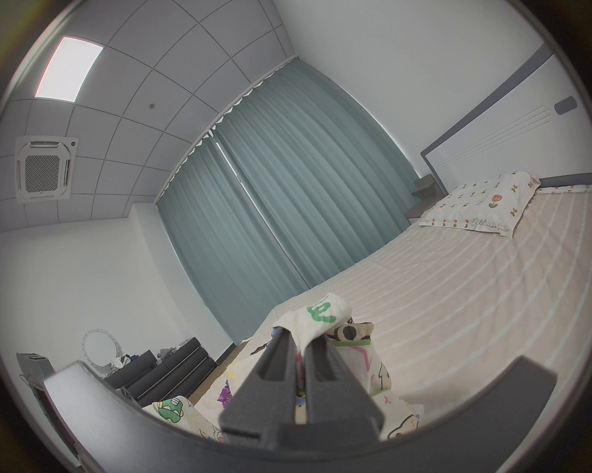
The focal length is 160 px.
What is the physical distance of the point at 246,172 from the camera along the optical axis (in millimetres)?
1794

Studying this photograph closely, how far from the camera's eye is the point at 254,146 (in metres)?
1.734

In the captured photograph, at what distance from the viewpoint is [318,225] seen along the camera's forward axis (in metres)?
1.664

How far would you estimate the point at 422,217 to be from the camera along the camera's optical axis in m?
1.058

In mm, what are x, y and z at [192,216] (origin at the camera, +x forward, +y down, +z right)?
(2110, -309, -1538)

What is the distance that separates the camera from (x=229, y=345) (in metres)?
2.136

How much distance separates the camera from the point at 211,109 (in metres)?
1.626

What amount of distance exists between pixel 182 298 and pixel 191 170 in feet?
6.315

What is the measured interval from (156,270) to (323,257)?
2368 mm

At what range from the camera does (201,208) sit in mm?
2044

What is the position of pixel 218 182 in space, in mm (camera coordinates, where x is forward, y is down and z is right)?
(1919, -722, -1023)

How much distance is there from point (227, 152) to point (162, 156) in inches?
41.26

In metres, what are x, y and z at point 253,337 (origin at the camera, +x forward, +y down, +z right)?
(1.094, 0.784, -0.325)

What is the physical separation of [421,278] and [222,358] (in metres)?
2.658

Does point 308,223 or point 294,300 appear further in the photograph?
point 308,223

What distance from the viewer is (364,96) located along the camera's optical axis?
1178 millimetres

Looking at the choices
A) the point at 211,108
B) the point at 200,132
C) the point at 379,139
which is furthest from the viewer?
the point at 200,132

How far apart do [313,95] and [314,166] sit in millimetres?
915

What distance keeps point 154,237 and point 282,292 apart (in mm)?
2239

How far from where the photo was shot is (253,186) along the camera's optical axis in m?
1.791

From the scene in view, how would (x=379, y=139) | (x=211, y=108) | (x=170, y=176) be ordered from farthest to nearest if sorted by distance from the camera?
(x=170, y=176), (x=211, y=108), (x=379, y=139)

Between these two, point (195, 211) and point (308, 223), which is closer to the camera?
point (308, 223)
